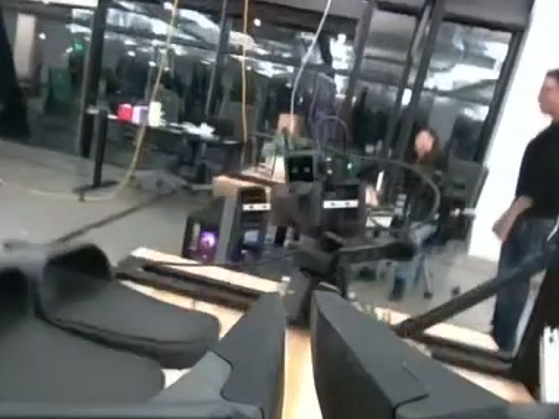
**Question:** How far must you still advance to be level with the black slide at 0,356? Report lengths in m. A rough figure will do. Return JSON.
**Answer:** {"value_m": 0.17}

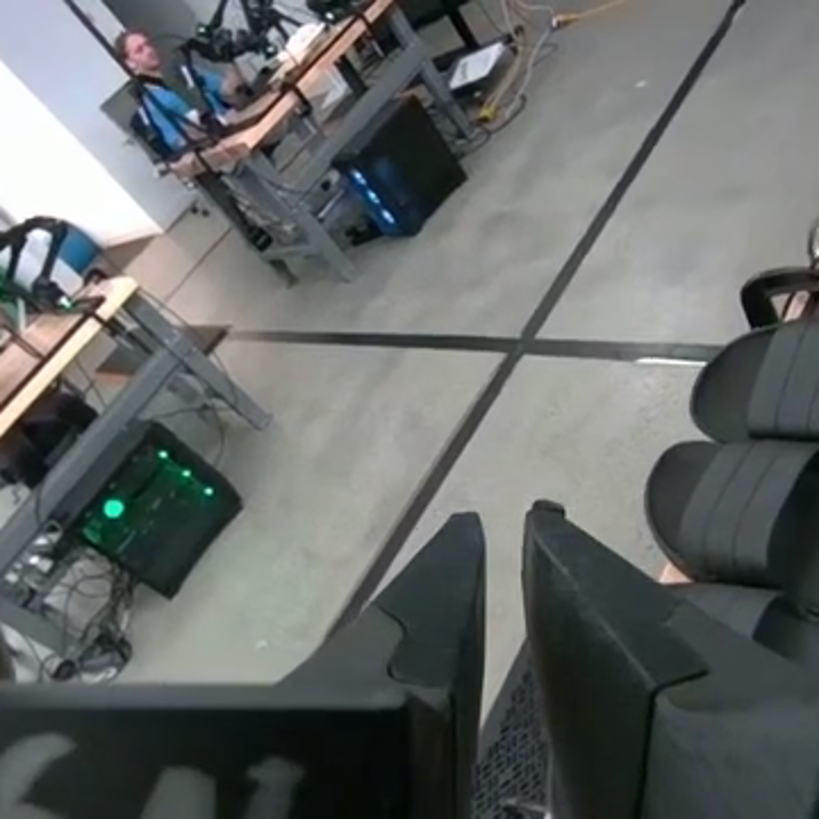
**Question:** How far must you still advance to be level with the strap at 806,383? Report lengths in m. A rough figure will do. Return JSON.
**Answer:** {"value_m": 0.37}

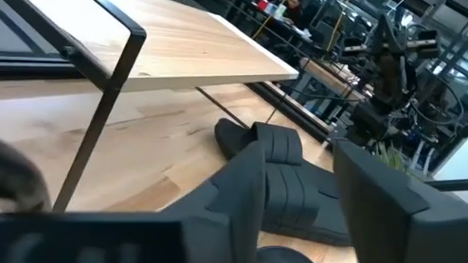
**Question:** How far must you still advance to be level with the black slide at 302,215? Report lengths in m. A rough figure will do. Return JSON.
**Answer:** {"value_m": 0.21}

